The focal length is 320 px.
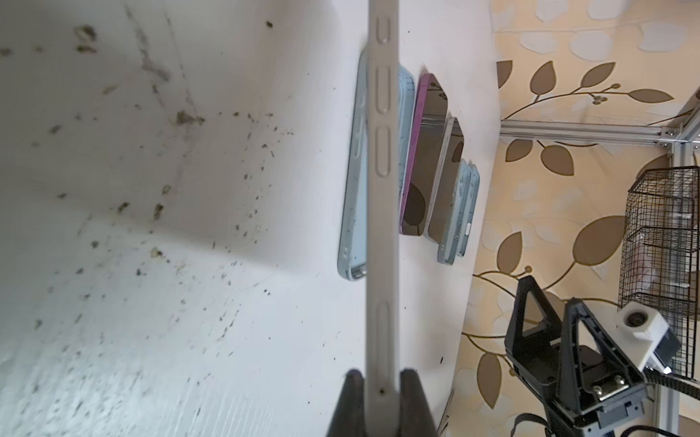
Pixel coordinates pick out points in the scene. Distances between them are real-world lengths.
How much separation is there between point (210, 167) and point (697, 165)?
3.309 ft

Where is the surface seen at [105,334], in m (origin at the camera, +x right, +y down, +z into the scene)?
(-0.076, 0.034, 0.111)

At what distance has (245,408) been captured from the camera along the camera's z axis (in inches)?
6.66

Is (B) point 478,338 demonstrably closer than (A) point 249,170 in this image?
No

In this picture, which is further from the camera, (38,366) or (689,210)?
(689,210)

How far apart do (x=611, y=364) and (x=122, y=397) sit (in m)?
0.336

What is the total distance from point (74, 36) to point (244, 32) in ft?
0.186

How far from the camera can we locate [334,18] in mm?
177

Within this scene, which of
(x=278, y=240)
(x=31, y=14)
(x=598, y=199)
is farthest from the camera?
(x=598, y=199)

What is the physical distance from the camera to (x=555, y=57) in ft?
2.001

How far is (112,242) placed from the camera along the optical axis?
0.353 ft

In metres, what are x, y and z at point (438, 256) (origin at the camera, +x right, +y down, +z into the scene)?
(0.128, 0.051, 0.449)

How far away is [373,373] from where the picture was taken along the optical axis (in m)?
0.072

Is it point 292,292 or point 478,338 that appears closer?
point 292,292

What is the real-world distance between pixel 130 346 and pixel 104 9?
0.321 ft

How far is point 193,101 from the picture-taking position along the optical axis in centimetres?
12.0

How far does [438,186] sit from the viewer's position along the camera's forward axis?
0.375 m

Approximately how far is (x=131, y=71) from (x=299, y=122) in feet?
0.248

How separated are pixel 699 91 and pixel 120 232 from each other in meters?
0.924

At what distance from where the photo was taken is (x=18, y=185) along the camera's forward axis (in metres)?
0.088

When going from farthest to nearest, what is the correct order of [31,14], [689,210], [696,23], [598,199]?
[598,199], [689,210], [696,23], [31,14]

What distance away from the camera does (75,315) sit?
0.339ft

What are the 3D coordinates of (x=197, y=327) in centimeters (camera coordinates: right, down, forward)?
(-6.1, 4.1, 13.8)
